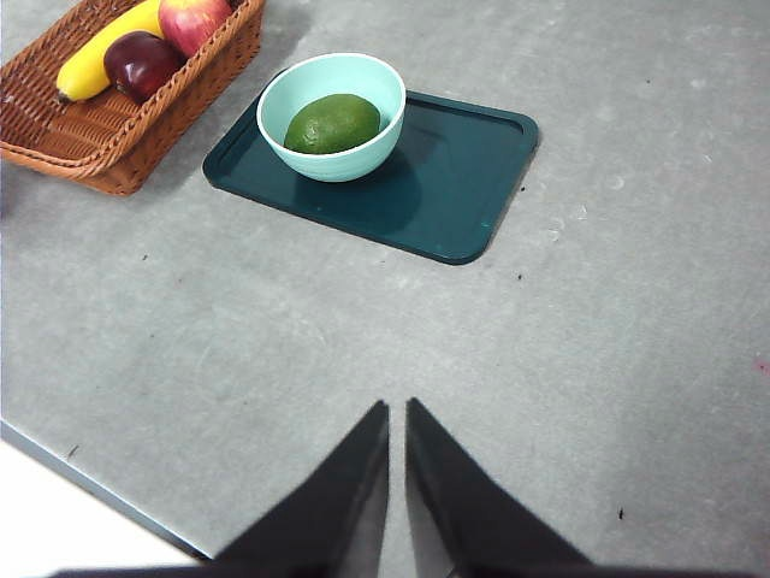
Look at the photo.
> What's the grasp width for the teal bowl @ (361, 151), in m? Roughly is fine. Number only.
0.11
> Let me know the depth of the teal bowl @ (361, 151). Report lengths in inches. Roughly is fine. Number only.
16
